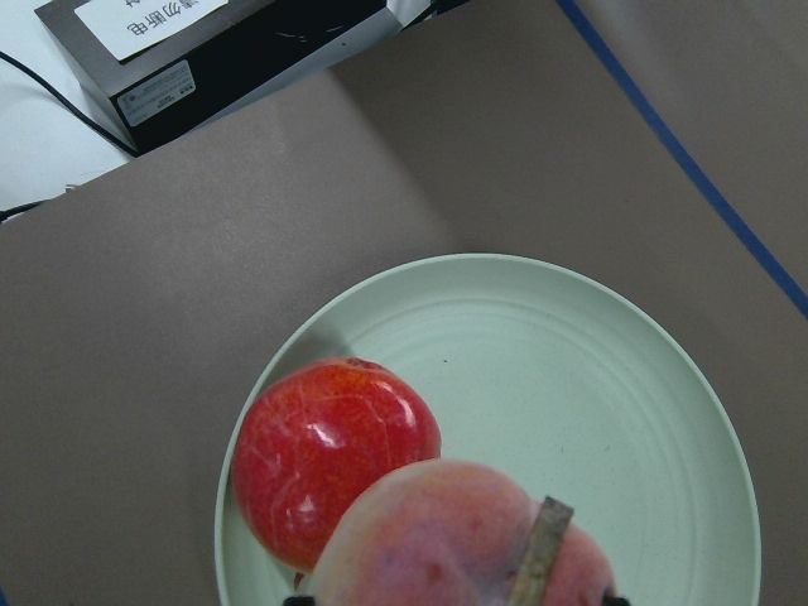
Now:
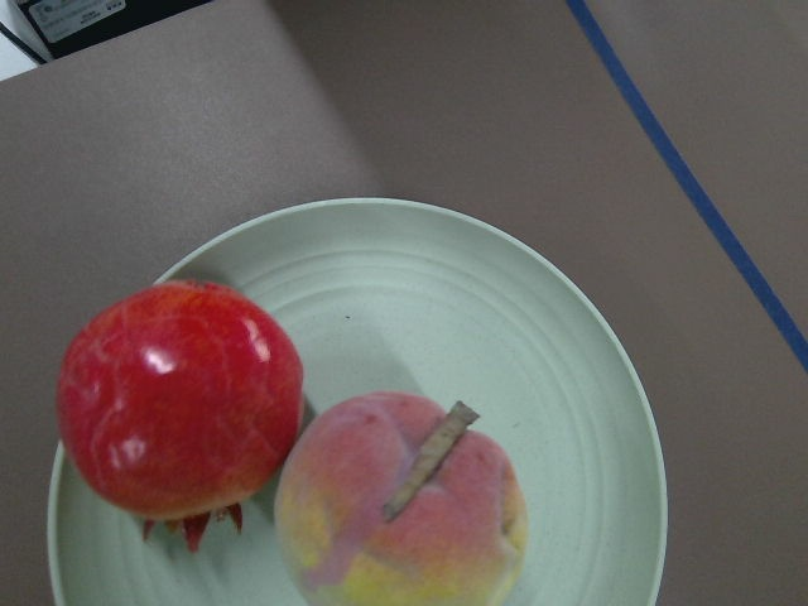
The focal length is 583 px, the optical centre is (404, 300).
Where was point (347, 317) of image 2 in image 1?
[444, 361]
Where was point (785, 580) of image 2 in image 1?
out of view
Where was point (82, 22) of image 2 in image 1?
[159, 106]
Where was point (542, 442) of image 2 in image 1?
[631, 462]
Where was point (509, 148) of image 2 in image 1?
[567, 194]
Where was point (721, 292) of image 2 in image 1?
[772, 310]
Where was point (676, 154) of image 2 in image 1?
[716, 187]
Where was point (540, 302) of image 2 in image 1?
[618, 334]
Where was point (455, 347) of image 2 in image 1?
[543, 381]
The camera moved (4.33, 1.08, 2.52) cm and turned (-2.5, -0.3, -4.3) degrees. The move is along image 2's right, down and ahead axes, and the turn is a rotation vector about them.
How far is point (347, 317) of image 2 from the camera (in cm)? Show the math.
Match in image 1: (444, 361)
Lens distortion: small
Without the rotation = (444, 361) rotated by (2.5, 0.3, 4.3) degrees = (443, 338)
Shift in x = 443 - 347 = 96 px
Pixels from centre = 443 - 404 = 39 px
Depth = (focal length * move right - pixels from centre * move ahead) / shift = (583 * 4.33 - 39 * 2.52) / 96 = (2524.39 - 98.28) / 96 = 2426.11 / 96 = 25.3 cm
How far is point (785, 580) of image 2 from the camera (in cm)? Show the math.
Match in image 1: out of view, so can't triangulate
Estimated depth ≈ 26.5 cm
